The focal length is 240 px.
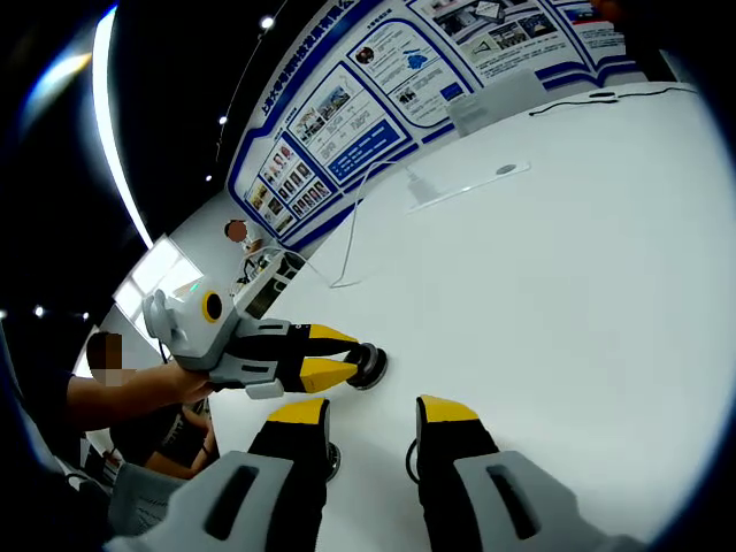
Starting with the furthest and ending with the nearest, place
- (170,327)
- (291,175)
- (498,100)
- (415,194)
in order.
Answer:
1. (291,175)
2. (498,100)
3. (415,194)
4. (170,327)

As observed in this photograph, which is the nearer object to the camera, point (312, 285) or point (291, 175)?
point (312, 285)

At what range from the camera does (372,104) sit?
1756 millimetres

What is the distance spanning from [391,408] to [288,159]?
10.469ft

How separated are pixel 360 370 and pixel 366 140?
242.7 cm

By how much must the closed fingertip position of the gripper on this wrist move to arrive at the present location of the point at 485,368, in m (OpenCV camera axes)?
(0.071, -0.007, 0.017)

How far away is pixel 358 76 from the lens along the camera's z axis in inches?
61.55

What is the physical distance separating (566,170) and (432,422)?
1.120 feet

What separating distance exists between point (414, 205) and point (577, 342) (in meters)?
0.45

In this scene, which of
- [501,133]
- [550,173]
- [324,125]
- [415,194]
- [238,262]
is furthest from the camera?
[238,262]

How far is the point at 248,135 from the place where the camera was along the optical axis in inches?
99.55

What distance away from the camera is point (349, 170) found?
8.108 feet

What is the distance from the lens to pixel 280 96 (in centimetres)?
194.2

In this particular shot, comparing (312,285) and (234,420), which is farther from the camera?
(312,285)

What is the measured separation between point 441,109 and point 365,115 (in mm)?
718

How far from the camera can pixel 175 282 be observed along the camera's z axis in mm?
2981

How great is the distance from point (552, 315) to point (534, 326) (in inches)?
0.60

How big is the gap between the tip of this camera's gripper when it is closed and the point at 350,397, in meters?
0.10

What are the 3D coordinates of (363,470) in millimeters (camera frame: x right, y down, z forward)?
(-6, 131, 136)

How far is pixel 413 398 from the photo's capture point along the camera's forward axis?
16.4 cm

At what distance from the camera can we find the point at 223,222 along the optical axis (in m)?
3.62

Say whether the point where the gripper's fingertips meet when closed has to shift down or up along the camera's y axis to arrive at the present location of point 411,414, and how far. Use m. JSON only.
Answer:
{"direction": "down", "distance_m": 0.029}

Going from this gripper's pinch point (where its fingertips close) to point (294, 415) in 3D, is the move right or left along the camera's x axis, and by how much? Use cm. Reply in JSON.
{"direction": "left", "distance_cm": 3.4}

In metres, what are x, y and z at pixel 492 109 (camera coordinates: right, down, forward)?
(0.459, -0.673, 0.666)

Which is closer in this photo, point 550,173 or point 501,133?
point 550,173

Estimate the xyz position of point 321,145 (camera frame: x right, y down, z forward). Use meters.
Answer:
(-0.565, -1.546, 2.327)

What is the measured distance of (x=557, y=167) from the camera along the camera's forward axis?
23.9 centimetres
